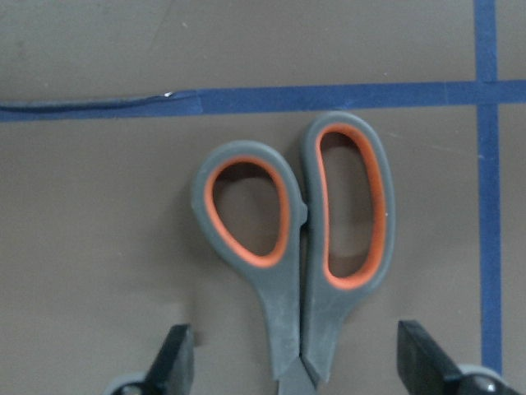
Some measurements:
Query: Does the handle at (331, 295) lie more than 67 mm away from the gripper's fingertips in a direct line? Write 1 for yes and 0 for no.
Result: 0
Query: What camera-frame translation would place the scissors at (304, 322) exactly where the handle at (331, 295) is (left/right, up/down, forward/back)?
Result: 10 mm right, 11 mm up, 1 mm back
